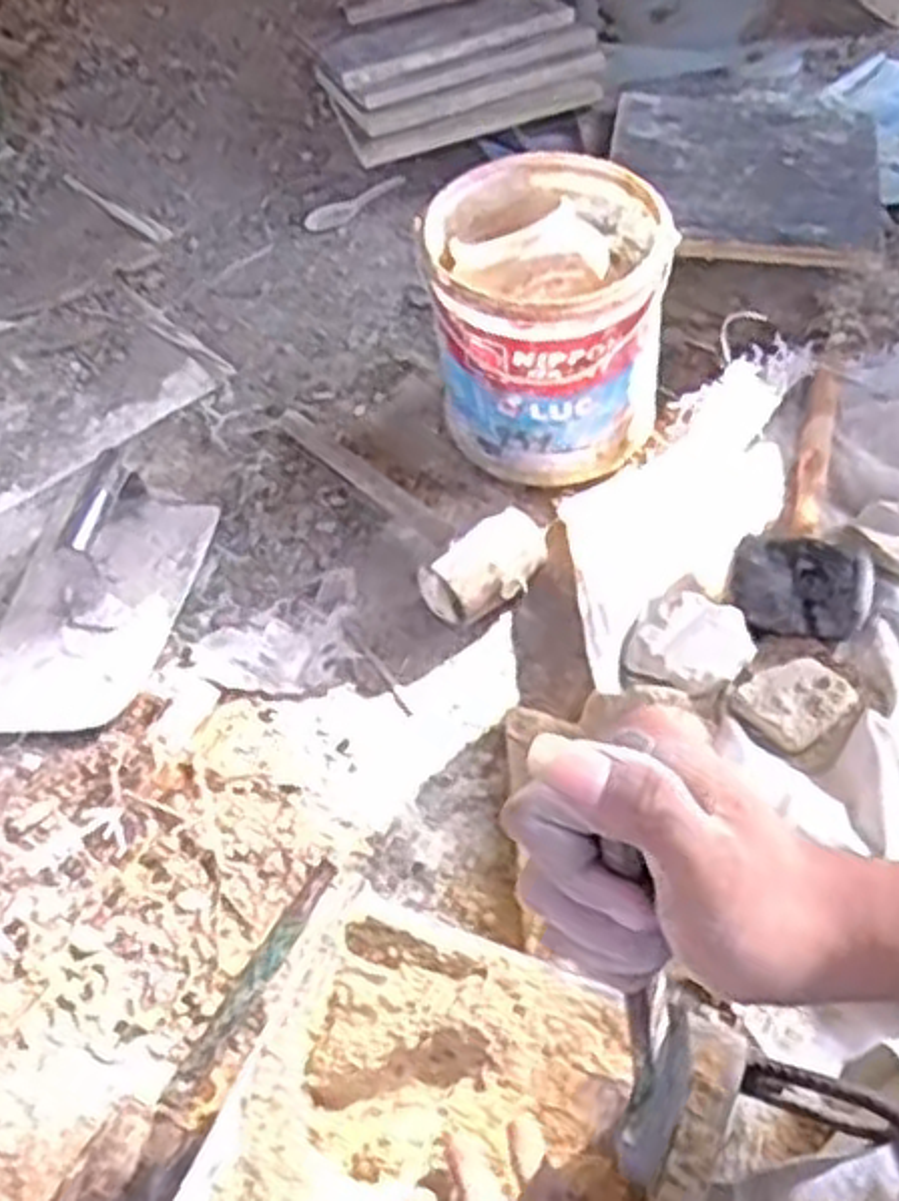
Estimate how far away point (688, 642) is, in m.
0.858
